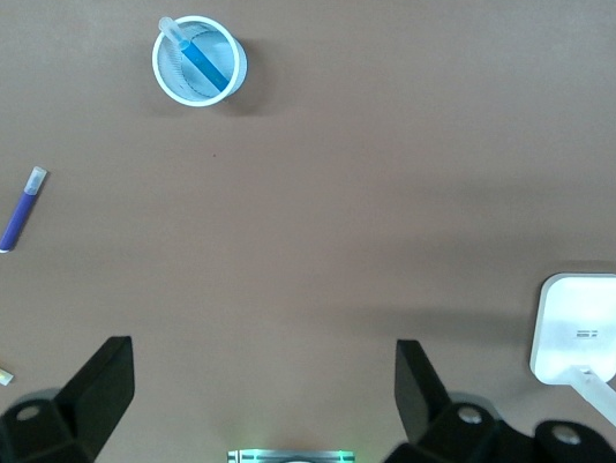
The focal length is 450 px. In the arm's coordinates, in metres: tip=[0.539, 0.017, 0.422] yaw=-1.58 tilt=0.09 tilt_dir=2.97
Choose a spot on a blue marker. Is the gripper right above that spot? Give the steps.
Blue marker: pixel (201, 65)
Going straight down, the gripper lands at: (291, 166)
Offset right in the image: about -0.095 m
Offset up in the image: about 0.124 m
Image right, in the arm's axes = (cos(yaw), sin(yaw)) = (cos(-1.58), sin(-1.58)) = (-0.009, -1.000)
Image up, in the arm's axes = (-sin(yaw), cos(yaw)) = (1.000, -0.009)
Move = offset right * image right + offset up * image up = -0.095 * (-0.009, -1.000) + 0.124 * (1.000, -0.009) = (0.125, 0.094) m
New position = tip + move = (0.539, 0.017) + (0.125, 0.094) = (0.664, 0.111) m
Length of the move = sqrt(0.125^2 + 0.094^2) = 0.156 m
Lined up (within 0.02 m)? 0.156 >= 0.02, so no
